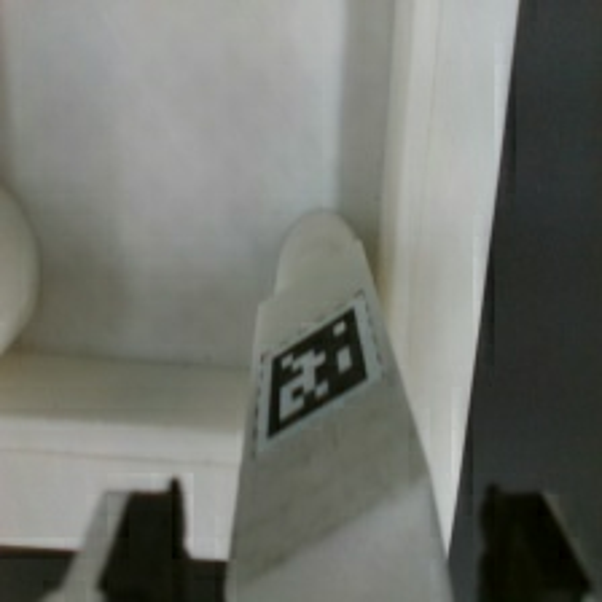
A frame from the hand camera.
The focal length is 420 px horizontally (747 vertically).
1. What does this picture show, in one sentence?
It shows a close view of a pale, round-tipped piece with a black-and-white marker on it, over a white surface with raised edges.
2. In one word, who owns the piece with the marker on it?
Unknown; the photo can't tell me that.
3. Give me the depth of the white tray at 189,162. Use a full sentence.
Relative to the camera, the white tray at 189,162 sits at a depth of 0.147 m.
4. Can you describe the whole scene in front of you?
A pale, elongated piece with a rounded tip and a black-and-white square marker stands out in the middle, pointing into a white, tray-like surface with raised edges. Part of a rounded white object shows at the left edge, and a dark surface lies to the right. Blurry dark gripper parts are visible at the bottom corners.
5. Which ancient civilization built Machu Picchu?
The Inca built Machu Picchu.
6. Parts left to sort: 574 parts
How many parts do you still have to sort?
574 parts
